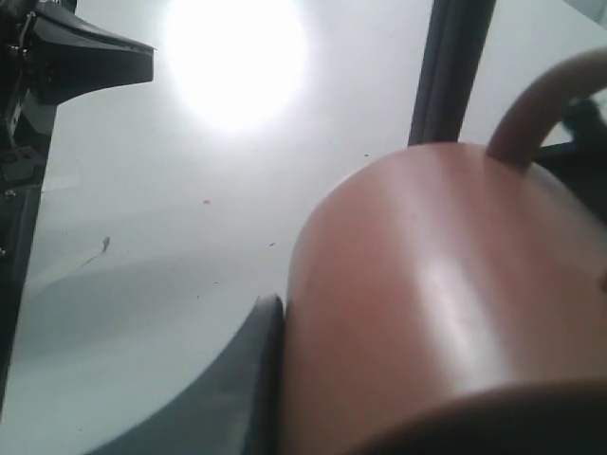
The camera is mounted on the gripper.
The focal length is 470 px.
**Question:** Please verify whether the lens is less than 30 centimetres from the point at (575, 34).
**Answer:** nope

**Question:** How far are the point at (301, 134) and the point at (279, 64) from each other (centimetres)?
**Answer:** 14.5

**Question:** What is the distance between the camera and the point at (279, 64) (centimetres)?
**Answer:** 60.0

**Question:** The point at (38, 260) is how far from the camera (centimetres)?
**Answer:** 39.4

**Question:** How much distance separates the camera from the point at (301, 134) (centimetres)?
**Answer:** 50.3

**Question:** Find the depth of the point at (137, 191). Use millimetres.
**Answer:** 451

